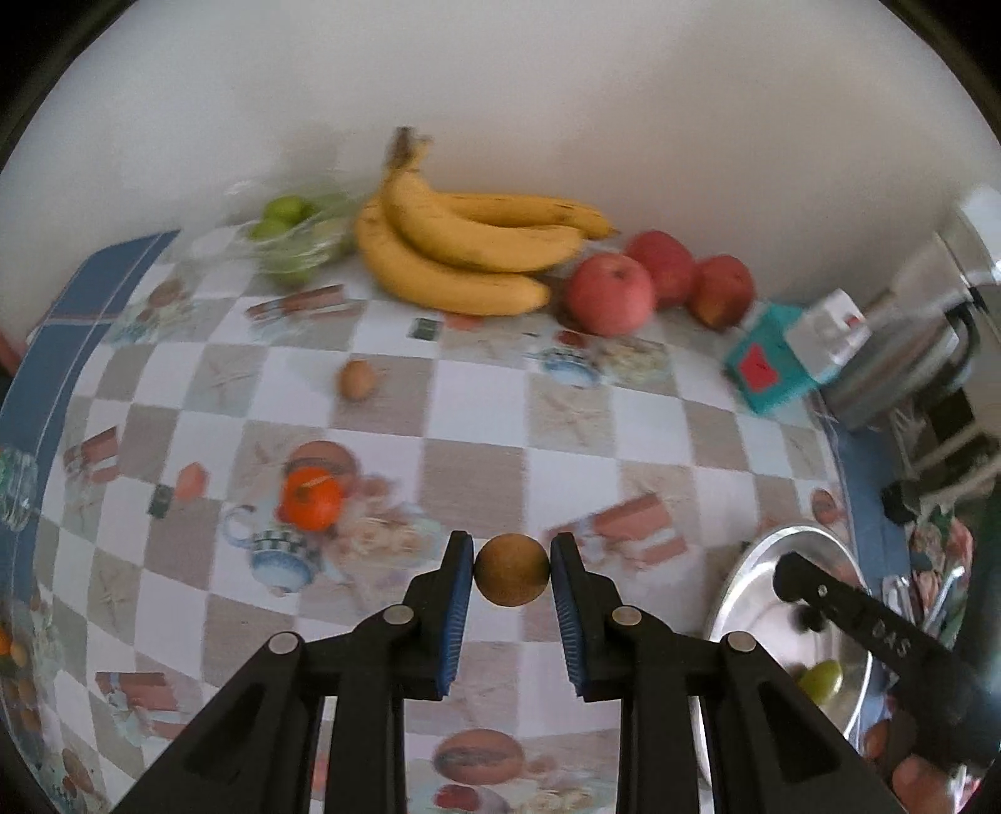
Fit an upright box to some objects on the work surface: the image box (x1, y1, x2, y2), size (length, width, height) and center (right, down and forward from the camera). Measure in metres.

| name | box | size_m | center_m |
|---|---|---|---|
| yellow banana | [355, 195, 549, 316] | [0.165, 0.053, 0.053] | [-0.047, -0.106, 0.289] |

